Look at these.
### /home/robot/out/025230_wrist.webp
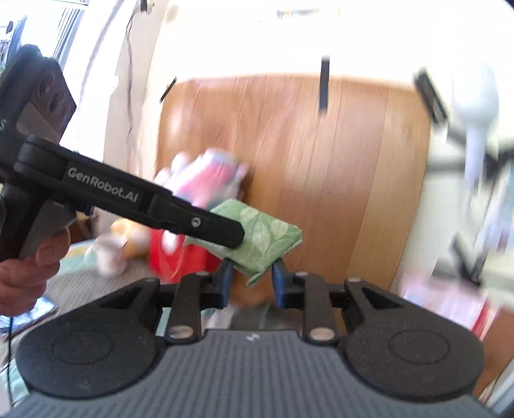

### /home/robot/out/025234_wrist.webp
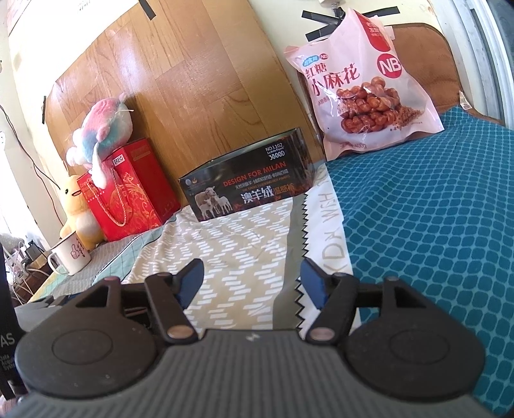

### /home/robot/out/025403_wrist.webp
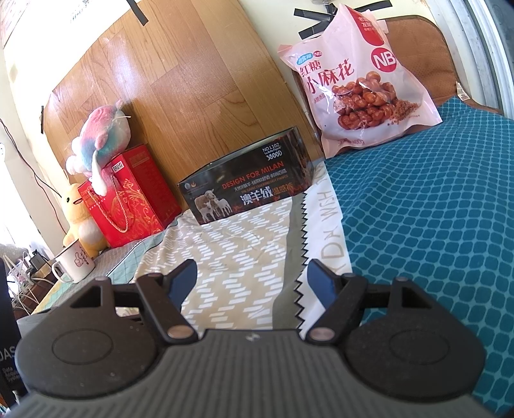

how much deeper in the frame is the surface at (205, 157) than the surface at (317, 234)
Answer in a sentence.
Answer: The additional distance from the camera to the surface at (205, 157), beyond the surface at (317, 234), is 32 cm.
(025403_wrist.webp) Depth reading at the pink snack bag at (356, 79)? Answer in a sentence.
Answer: The depth of the pink snack bag at (356, 79) is 30 cm.
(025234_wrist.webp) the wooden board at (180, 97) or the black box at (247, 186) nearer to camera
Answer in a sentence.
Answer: In the depth comparison of the wooden board at (180, 97) and the black box at (247, 186), the closer one is the black box.
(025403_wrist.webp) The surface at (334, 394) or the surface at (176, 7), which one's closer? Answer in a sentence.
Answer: Of the surface at (176, 7) and the surface at (334, 394), the lower depth value goes to the surface at (334, 394).
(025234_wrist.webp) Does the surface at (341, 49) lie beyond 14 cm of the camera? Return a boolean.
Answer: true
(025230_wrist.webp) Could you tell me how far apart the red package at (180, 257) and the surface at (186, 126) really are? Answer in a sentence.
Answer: The distance separating the red package at (180, 257) and the surface at (186, 126) is roughly 37 cm.
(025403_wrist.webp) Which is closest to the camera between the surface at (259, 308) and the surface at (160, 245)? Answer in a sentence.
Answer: Of the surface at (259, 308) and the surface at (160, 245), nearest the camera position is the surface at (259, 308).
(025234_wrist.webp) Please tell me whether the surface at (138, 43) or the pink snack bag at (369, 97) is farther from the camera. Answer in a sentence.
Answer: Between the pink snack bag at (369, 97) and the surface at (138, 43), the one that lies farther from the camera is the surface at (138, 43).
